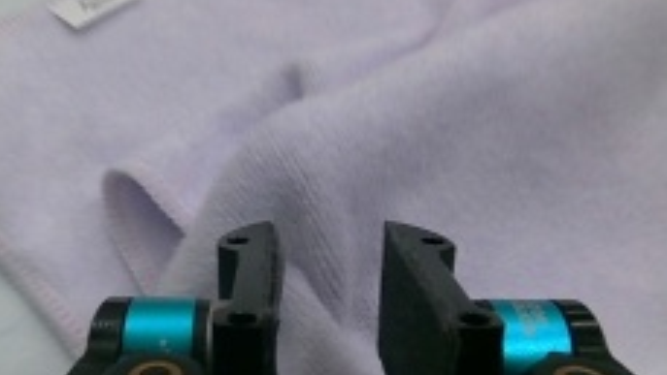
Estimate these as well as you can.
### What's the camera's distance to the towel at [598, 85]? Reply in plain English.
20.2 cm, roughly.

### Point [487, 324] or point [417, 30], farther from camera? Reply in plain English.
Point [417, 30], I'd say.

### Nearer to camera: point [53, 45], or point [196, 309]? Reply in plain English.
Point [196, 309] is closest.

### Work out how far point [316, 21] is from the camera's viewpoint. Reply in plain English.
I'd say 23.0 cm.

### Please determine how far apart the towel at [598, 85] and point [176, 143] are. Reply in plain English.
About 12.8 cm, straight-line.

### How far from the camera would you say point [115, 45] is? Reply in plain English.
Roughly 21.3 cm.

